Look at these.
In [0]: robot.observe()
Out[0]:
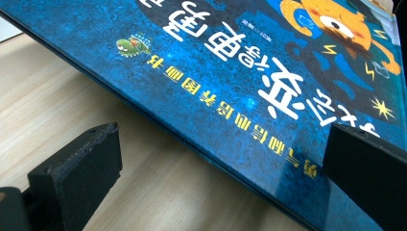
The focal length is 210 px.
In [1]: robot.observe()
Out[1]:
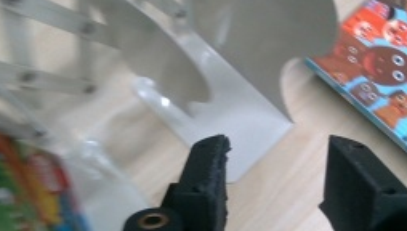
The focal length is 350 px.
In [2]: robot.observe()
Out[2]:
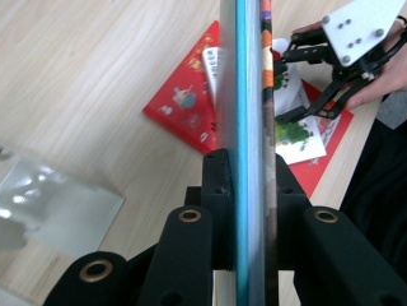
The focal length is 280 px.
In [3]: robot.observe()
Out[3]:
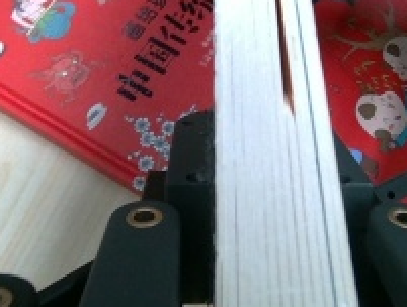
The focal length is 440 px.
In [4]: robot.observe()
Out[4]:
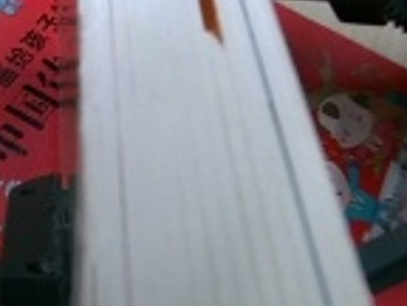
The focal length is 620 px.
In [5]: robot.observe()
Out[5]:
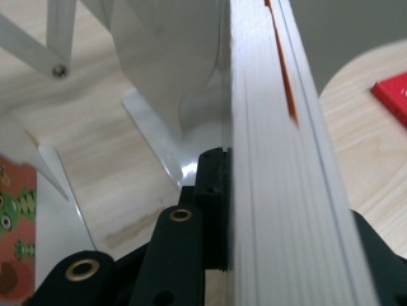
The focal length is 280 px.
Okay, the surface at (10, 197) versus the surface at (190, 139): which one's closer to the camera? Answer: surface at (10, 197)
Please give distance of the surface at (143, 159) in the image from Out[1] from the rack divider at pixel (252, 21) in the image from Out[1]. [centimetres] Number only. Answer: 15
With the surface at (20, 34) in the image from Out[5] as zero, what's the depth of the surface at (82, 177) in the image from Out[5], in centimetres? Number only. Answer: 4
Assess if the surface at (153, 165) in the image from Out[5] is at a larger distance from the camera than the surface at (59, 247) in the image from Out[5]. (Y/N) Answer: Y.
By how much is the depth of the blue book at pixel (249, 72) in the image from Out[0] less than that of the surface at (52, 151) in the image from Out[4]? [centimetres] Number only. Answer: 10
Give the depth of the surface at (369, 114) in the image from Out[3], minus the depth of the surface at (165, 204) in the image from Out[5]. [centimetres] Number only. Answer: 3
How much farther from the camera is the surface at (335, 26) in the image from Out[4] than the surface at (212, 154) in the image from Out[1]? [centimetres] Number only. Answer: 22
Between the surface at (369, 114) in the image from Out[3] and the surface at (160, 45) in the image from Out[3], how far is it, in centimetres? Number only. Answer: 10
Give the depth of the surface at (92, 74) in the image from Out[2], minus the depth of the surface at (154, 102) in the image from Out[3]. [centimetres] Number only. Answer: 18
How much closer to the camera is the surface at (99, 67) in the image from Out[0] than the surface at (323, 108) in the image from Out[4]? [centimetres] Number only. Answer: 19
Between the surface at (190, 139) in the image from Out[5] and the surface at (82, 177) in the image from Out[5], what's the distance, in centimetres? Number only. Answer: 8
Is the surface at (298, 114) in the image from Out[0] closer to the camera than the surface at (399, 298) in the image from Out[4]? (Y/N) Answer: Y.
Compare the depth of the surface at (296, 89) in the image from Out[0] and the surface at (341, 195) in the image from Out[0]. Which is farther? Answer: surface at (296, 89) in the image from Out[0]
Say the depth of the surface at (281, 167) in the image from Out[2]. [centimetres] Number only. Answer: 9
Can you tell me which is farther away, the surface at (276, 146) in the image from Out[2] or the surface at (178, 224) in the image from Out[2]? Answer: surface at (276, 146) in the image from Out[2]
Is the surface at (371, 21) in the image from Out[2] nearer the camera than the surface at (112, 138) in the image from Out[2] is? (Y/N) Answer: Y.
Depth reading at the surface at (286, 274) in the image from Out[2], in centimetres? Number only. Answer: 35
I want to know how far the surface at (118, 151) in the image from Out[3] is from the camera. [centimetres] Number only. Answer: 19
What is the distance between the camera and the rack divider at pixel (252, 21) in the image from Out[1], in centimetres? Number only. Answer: 25
